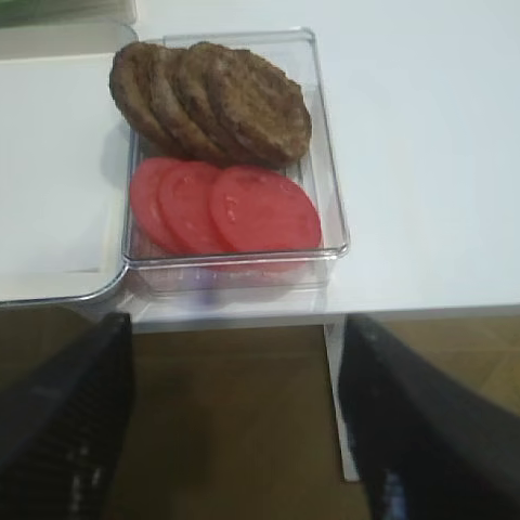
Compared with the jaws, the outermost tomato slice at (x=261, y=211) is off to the right.
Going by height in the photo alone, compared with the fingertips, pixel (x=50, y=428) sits lower.
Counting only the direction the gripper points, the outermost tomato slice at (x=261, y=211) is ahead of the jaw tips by 9 inches.
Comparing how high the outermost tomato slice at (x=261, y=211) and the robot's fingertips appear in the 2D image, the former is higher.
